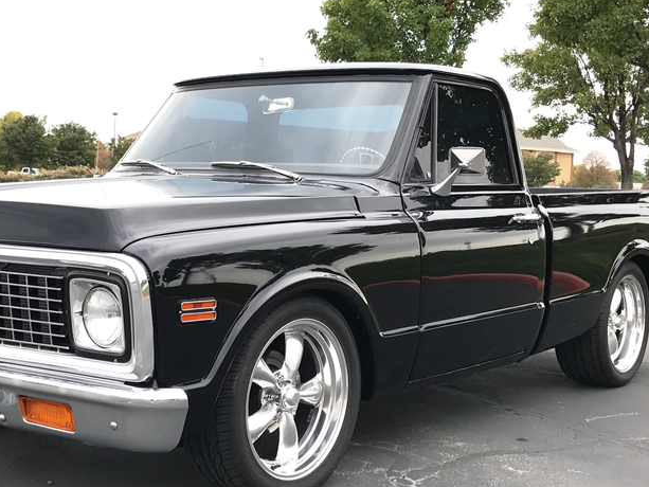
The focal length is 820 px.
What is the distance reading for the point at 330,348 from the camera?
336 cm

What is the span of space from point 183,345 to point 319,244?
76cm

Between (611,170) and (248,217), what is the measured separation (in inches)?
2689

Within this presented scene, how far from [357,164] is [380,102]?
358 millimetres

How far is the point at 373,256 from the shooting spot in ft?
11.2

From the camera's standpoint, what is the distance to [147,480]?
3383 mm

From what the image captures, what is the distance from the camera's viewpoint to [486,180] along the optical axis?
14.3ft

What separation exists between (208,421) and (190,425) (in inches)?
4.1

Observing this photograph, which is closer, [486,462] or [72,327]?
[72,327]

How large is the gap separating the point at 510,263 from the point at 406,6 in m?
16.2

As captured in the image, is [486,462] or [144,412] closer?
[144,412]

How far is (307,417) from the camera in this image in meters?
3.46

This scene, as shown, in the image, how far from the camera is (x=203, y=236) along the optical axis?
9.12ft

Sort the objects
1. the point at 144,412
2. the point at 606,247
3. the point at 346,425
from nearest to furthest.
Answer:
the point at 144,412 < the point at 346,425 < the point at 606,247

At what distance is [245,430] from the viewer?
2926 mm

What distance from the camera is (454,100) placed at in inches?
166

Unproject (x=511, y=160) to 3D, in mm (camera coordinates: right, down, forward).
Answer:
(1031, -462, 4619)

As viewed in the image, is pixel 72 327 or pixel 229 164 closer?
pixel 72 327

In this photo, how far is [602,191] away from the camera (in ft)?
17.6

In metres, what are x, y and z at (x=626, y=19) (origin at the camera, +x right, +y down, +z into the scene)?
(5.56, -4.15, 15.49)

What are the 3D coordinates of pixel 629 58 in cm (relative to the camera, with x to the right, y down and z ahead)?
(592, -361, 1638)

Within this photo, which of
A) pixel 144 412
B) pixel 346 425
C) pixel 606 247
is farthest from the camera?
pixel 606 247

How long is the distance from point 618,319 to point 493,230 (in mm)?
1889
